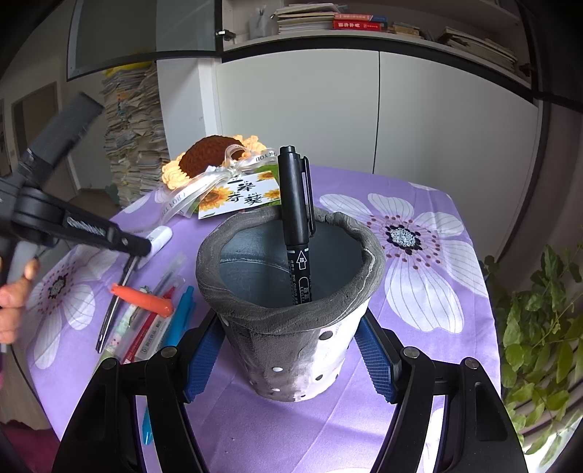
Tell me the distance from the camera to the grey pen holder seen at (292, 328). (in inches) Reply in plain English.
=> That's 2.3 inches.
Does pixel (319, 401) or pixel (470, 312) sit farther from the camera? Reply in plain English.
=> My answer is pixel (470, 312).
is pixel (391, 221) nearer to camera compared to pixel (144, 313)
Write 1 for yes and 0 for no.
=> 0
